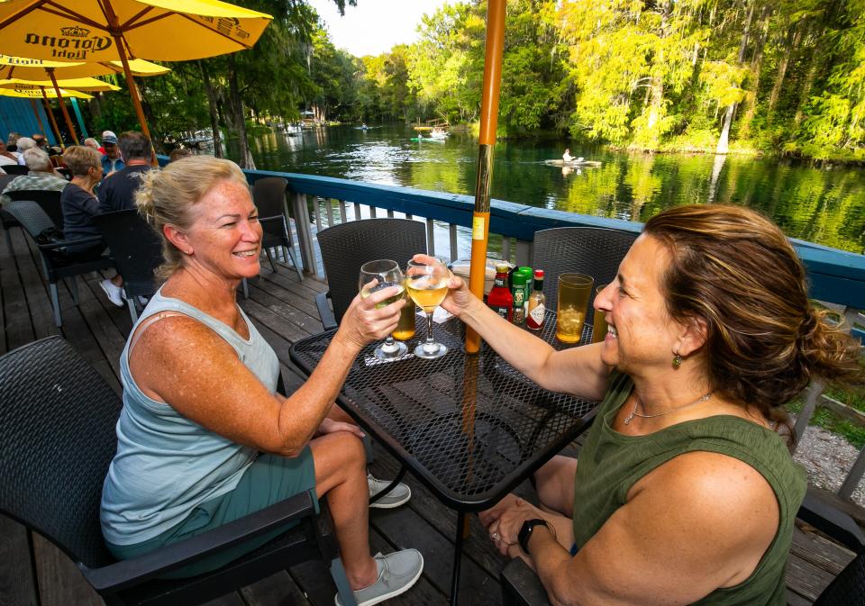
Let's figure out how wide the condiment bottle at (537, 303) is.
about 3.9 cm
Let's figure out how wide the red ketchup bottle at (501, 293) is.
about 6.1 cm
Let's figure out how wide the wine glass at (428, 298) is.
about 6.6 cm
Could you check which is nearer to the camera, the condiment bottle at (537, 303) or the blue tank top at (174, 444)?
the blue tank top
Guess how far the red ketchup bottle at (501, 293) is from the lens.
about 118.9 cm
